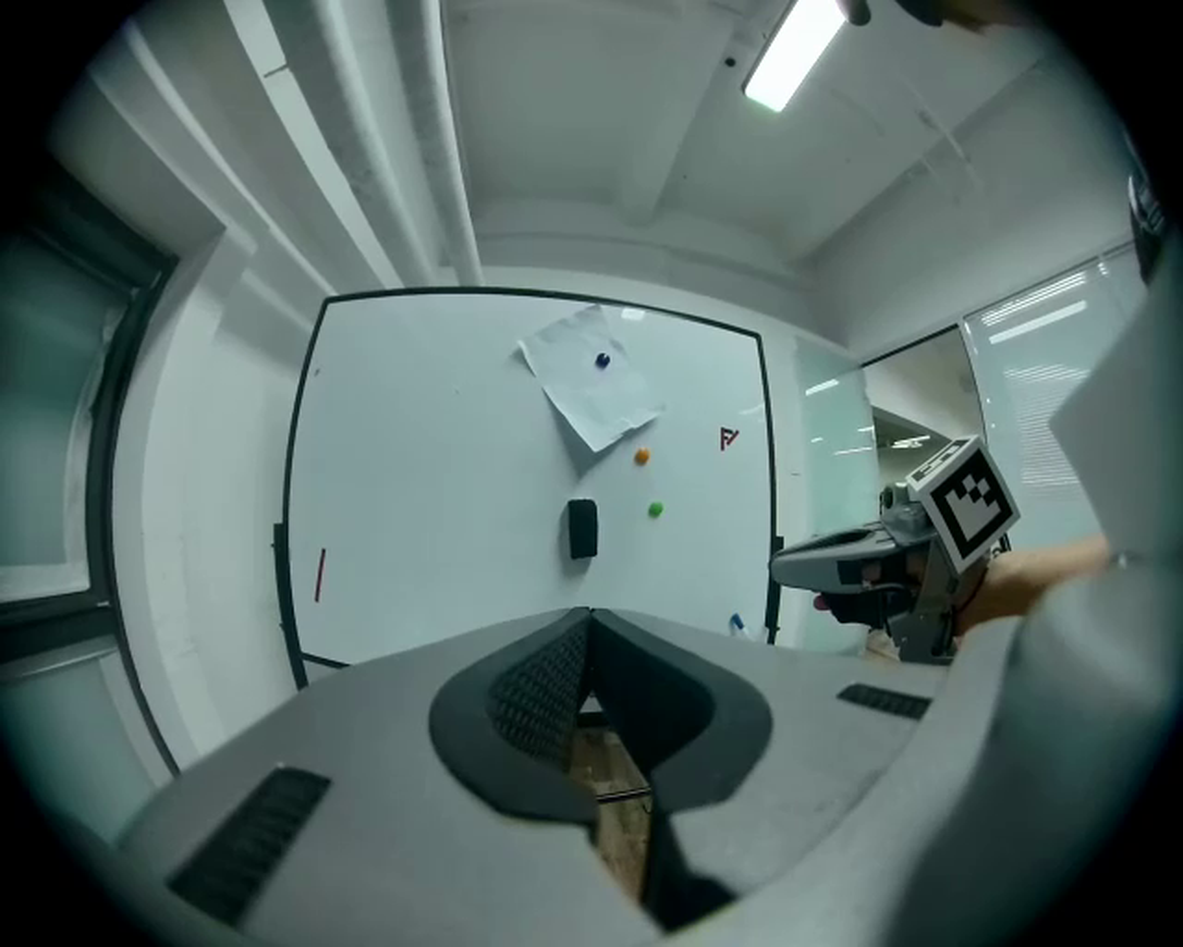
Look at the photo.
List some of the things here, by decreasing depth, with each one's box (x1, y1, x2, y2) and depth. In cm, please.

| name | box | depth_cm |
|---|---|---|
| white paper sheet | [519, 305, 665, 453] | 59.2 |
| black whiteboard eraser | [567, 499, 597, 559] | 53.2 |
| whiteboard | [285, 290, 774, 664] | 51.7 |

